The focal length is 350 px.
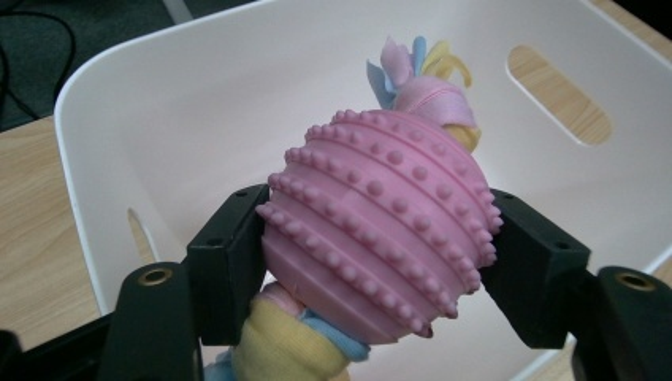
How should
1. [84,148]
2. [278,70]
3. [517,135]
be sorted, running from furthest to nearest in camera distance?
[517,135] > [278,70] > [84,148]

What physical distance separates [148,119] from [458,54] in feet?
0.708

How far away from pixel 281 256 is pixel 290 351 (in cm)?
1.9

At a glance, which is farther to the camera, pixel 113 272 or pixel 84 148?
pixel 84 148

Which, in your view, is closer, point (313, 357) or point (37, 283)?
point (313, 357)

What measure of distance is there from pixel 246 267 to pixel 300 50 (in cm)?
15.5

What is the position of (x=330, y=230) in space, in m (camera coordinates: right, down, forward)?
(-0.001, 0.008, 0.070)

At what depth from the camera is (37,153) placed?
281 mm

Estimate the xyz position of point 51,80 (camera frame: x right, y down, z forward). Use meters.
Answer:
(-0.905, -0.352, 1.084)

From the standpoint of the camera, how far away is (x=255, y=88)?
0.658 ft

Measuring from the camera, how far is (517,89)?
0.786 feet

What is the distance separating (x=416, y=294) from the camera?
0.070m

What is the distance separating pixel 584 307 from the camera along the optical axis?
6.6cm

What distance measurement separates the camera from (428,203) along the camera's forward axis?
0.071 meters

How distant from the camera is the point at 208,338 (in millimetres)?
72

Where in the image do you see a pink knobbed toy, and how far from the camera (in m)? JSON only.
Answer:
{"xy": [381, 230], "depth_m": 0.068}

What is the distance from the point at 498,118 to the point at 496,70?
0.036 m

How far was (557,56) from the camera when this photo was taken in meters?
0.208
